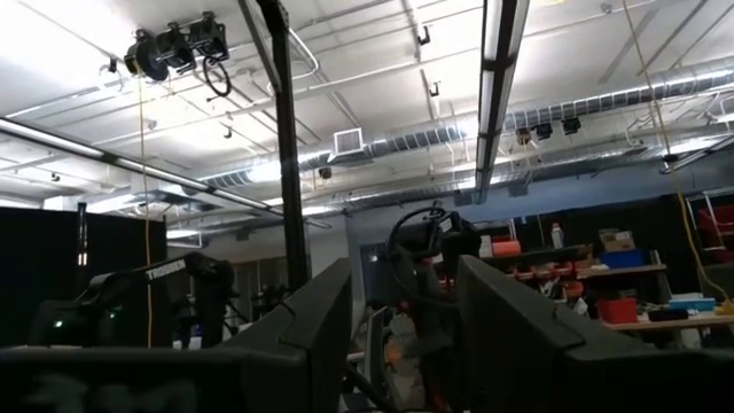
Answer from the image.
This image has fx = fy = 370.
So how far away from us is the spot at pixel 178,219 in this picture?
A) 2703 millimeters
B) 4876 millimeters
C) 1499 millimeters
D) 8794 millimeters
B
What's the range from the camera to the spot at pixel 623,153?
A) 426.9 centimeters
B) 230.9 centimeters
A
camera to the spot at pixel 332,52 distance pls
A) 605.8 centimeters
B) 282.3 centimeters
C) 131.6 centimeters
B
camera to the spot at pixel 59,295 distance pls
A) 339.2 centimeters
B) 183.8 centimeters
B
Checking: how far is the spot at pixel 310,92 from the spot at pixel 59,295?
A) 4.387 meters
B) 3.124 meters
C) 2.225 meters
C
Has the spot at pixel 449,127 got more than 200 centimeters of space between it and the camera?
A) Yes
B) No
A
